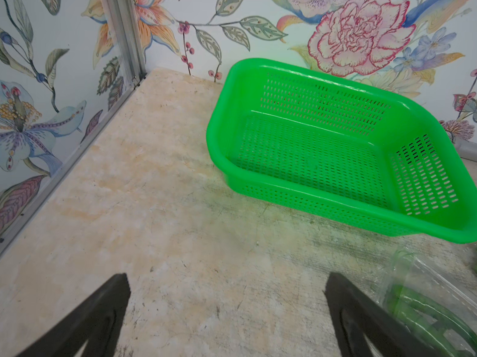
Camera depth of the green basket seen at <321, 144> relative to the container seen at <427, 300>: farther.
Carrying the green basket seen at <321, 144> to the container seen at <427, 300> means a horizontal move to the right in the frame.
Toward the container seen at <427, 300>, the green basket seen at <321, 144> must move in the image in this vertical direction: down.
